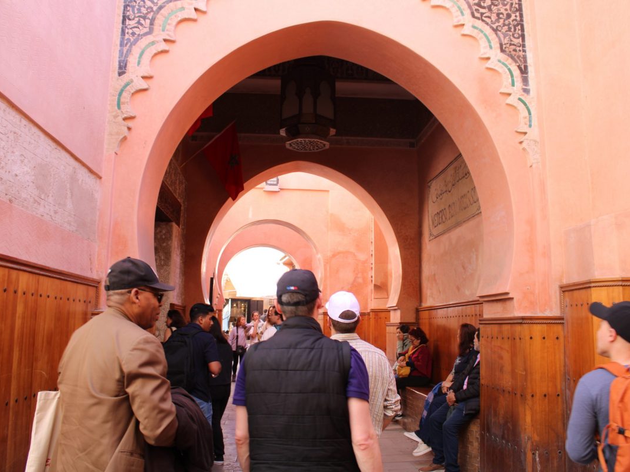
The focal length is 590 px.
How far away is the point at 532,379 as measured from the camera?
161 inches

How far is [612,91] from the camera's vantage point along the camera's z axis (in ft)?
13.2

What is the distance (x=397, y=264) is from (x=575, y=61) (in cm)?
444

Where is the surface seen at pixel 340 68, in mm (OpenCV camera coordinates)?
(334, -2209, 7765)

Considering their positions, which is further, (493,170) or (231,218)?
(231,218)

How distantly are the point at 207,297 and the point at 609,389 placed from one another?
22.7 ft

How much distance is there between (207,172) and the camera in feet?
27.0

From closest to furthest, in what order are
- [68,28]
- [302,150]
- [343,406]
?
[343,406], [68,28], [302,150]

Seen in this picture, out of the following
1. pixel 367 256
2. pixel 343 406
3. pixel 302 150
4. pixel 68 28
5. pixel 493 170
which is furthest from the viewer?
pixel 367 256

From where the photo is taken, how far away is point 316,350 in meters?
1.82

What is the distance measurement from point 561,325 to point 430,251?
383 cm

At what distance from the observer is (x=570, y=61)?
452 centimetres

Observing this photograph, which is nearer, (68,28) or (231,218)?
(68,28)

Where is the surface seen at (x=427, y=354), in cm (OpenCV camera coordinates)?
(135, 142, 706)

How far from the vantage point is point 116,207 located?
13.9 ft

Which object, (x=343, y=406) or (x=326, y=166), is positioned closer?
(x=343, y=406)

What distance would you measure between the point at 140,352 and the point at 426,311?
6582mm

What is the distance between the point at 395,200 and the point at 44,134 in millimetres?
5929

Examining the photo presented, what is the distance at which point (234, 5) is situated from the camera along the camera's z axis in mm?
4567

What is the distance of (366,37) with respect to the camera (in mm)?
4765

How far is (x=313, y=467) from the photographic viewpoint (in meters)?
1.76

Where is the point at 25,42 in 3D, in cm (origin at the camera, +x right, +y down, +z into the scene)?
(-148, -99, 302)

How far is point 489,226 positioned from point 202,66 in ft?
8.47
